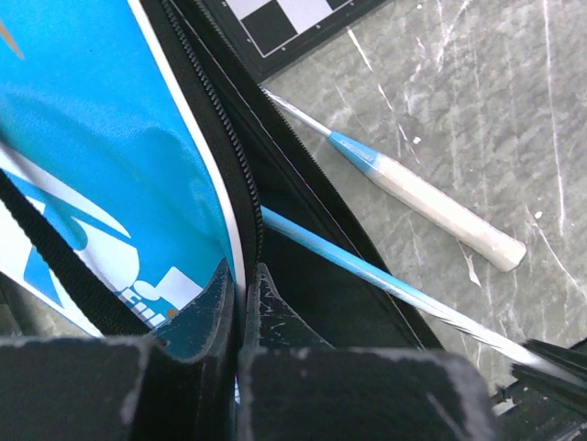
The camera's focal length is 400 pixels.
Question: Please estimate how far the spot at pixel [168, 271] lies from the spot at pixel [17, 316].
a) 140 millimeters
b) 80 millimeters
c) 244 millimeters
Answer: c

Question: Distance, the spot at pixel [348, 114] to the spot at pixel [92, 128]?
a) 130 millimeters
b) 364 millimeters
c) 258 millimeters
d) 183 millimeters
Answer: c

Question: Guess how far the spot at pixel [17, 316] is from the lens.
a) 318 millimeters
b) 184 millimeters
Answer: a

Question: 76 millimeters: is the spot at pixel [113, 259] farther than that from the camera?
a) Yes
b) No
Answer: a

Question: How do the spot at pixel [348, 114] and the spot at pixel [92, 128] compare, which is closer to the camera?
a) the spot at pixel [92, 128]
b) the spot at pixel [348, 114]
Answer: a

